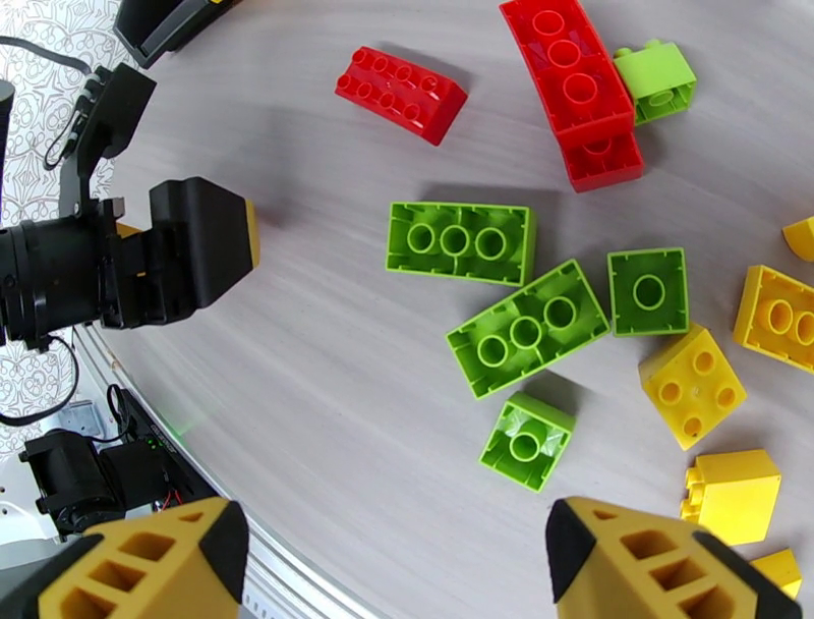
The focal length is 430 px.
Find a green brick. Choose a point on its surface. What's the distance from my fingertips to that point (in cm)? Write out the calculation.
Where the fingertips would meet: pixel (415, 528), depth: about 9.0 cm
Green brick: pixel (467, 241), depth: about 17.4 cm
Forward = object depth - fingertip depth = 17.4 - 9.0 = 8.4 cm
Right of the fingertips: about 2.3 cm
Down from the fingertips: about -7.9 cm
Total distance = sqrt(forward^2 + right^2 + down^2) = sqrt(8.4^2 + 2.3^2 + (-7.9)^2) = 11.8 cm
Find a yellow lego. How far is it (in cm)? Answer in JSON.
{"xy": [691, 381], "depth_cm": 12.0}
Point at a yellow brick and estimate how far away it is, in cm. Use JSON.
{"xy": [764, 317], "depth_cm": 11.7}
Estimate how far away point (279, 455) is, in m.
0.27
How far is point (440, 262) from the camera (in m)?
0.19
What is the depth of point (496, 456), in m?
0.17
